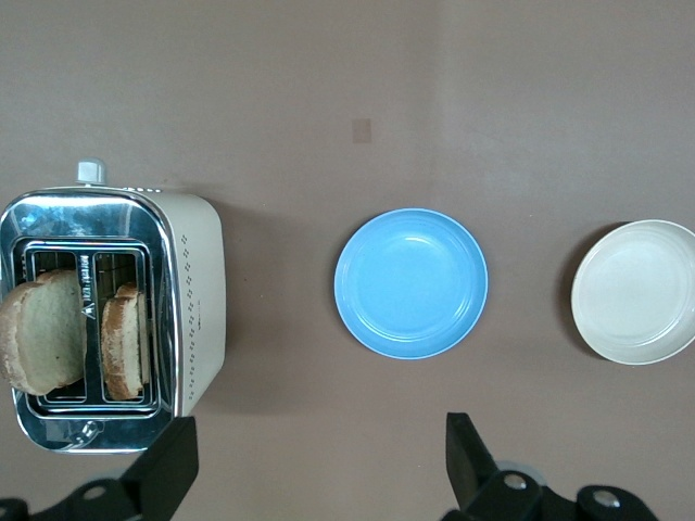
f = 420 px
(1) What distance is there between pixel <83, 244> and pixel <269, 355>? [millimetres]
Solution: 280 mm.
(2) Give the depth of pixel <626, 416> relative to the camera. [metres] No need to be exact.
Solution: 0.61 m.
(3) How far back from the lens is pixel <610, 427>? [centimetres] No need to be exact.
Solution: 61 cm.
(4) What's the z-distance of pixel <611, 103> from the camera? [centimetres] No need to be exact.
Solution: 54 cm.
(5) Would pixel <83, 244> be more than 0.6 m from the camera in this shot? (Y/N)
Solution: N.
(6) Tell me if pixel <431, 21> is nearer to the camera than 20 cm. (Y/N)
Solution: N.
